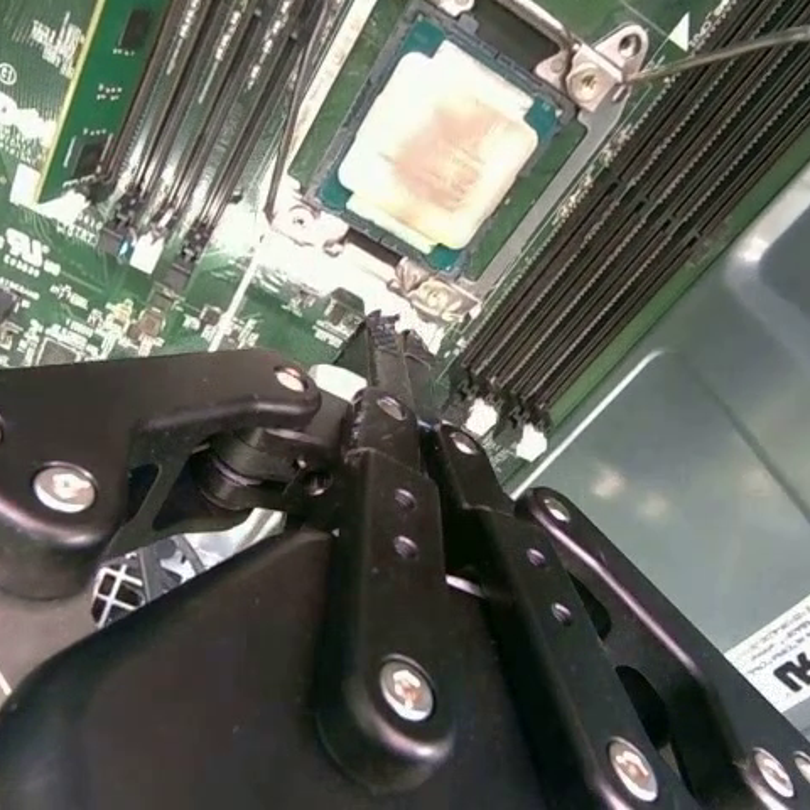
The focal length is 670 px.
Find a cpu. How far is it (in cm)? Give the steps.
Location: (451, 142)
Opposite edges: (385, 229), (492, 69)
Apparent size = sqrt((492 - 385)^2 + (229 - 69)^2) = 192 px
Physical size ≈ 4.9 cm
Distance = focal length * physical size / apparent size = 670 * 4.9 / 192 = 17.1 cm
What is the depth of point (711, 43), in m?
0.168
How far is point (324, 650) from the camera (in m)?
0.067
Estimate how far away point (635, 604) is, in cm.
10.2
